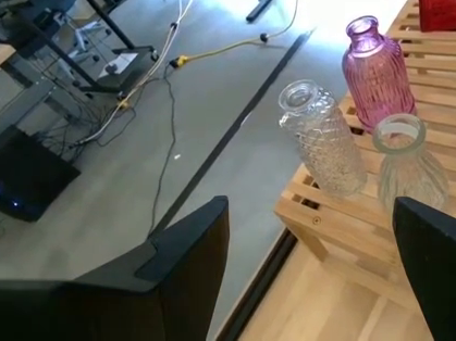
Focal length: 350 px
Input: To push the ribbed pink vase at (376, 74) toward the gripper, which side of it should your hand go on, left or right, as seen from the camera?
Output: right
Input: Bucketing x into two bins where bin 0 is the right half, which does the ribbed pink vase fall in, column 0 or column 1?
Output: column 0
